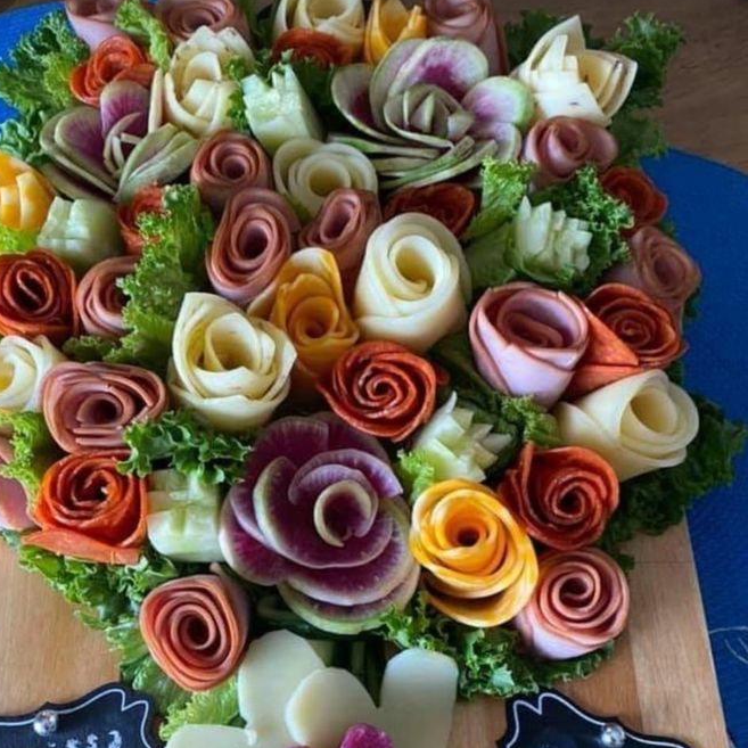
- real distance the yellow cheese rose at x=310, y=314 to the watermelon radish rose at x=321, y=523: 10 centimeters
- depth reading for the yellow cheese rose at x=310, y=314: 73 centimeters
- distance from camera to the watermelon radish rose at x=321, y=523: 69 centimeters
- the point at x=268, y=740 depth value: 68 centimeters
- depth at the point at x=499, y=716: 72 centimeters
